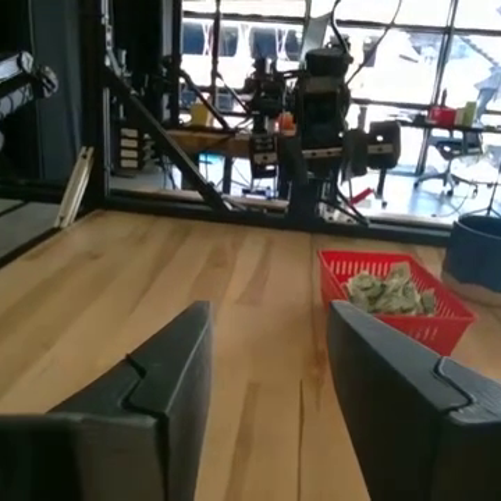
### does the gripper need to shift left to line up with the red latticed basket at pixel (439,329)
No.

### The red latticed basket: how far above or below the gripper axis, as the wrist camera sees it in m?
0.142 m down.

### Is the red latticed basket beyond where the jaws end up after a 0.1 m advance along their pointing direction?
Yes.

